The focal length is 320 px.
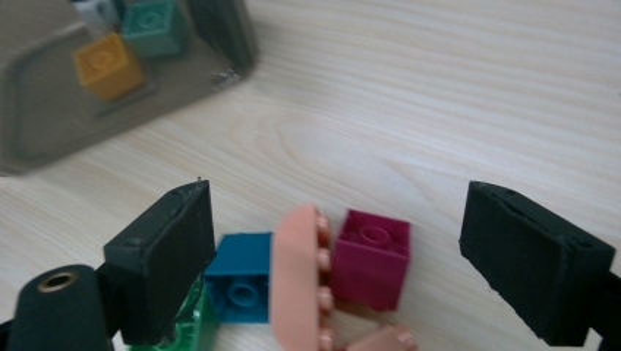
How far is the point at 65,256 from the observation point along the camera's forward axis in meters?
0.187

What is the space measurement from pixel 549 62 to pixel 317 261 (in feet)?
0.597

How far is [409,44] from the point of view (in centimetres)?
20.8

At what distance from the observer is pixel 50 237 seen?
0.633 feet

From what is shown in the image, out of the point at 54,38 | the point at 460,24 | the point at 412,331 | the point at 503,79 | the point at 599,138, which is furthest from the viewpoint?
the point at 54,38

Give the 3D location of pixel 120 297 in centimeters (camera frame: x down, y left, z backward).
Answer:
(2.5, 3.8, -6.3)

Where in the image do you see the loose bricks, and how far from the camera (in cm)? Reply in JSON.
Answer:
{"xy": [371, 256], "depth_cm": 13.3}

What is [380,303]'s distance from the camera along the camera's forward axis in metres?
0.140

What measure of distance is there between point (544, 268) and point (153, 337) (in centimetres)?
8.4

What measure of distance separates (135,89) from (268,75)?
0.309 ft

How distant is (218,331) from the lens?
0.158 metres

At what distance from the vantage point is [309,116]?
0.650 feet

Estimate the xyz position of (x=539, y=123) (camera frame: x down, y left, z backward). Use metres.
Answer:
(-0.029, -0.127, -0.174)

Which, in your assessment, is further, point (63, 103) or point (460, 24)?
point (63, 103)

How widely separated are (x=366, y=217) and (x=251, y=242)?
0.058 m

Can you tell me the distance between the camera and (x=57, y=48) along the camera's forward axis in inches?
10.09

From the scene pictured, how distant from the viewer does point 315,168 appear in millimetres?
184

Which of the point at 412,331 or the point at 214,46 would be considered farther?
the point at 214,46
